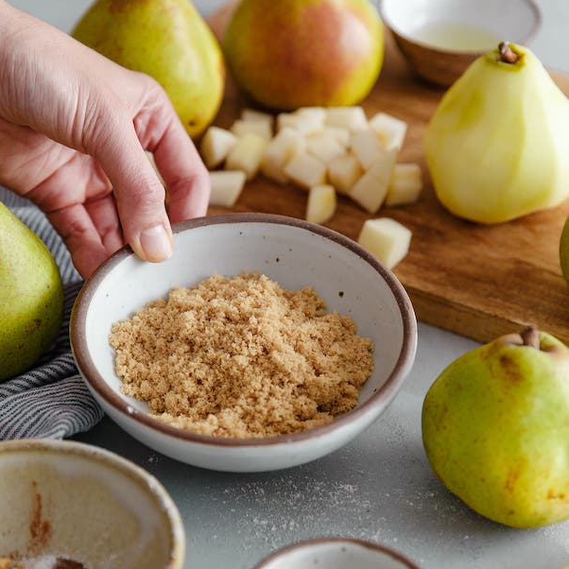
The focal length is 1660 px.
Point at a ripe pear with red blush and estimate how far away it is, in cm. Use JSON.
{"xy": [304, 34], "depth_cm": 80.6}
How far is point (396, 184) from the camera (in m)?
0.770
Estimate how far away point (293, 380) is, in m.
0.642
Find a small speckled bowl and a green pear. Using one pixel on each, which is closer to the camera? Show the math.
Small speckled bowl: pixel (290, 270), depth ≈ 69.6 cm
Green pear: pixel (160, 42), depth ≈ 78.2 cm
Comparison: 69.6 < 78.2
Answer: small speckled bowl
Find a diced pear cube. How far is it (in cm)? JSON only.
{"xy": [374, 181], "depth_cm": 76.4}
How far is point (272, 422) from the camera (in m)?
0.631
